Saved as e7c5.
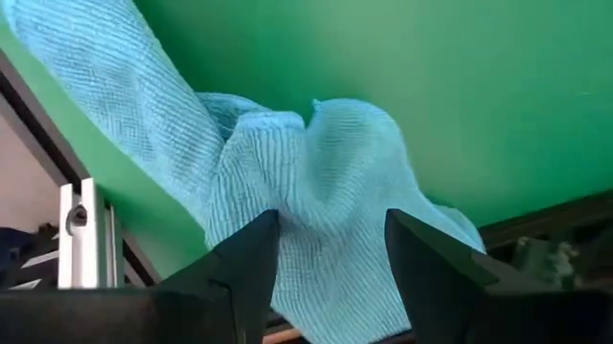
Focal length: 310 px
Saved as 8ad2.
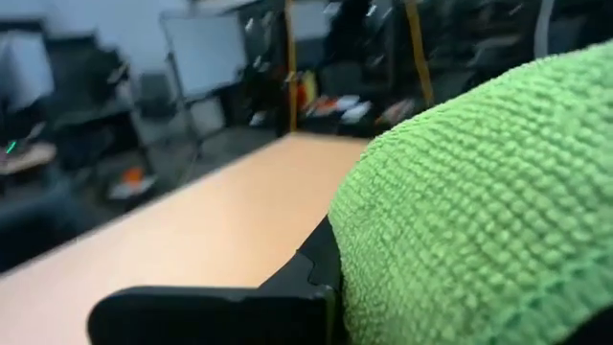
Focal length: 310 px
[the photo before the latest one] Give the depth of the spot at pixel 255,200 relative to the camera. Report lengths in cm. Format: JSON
{"answer_cm": 11.8}
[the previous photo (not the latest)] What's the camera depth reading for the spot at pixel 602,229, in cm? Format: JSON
{"answer_cm": 19.0}
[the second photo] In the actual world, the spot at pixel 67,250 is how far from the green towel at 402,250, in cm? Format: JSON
{"answer_cm": 124.1}
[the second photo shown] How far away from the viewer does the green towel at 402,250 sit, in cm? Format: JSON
{"answer_cm": 6.3}
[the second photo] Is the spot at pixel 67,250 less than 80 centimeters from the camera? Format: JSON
{"answer": false}
